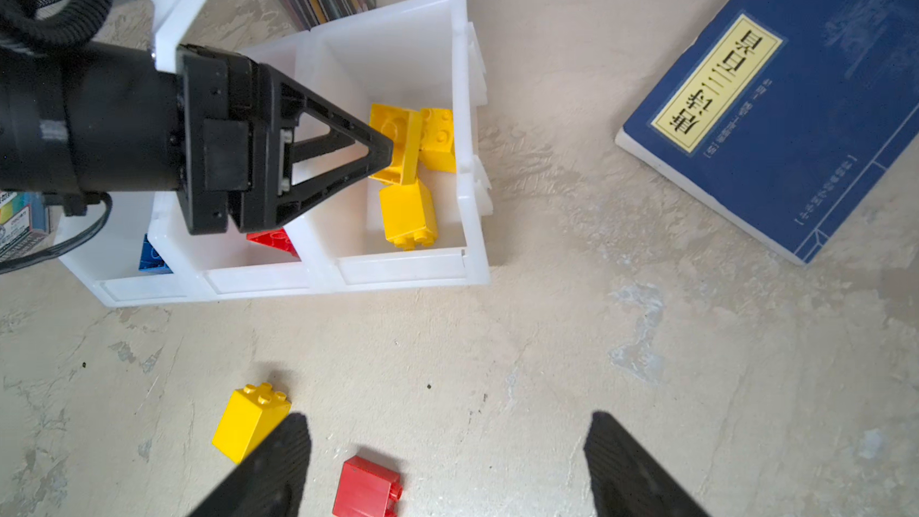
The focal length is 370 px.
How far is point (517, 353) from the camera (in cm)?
25.6
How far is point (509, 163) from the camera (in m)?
0.29
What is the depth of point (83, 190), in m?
0.15
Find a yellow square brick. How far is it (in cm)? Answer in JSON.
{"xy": [438, 120], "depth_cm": 27.1}
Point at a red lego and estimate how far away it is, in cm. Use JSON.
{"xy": [369, 484], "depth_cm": 25.0}
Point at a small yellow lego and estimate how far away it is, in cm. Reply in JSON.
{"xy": [256, 409], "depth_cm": 27.0}
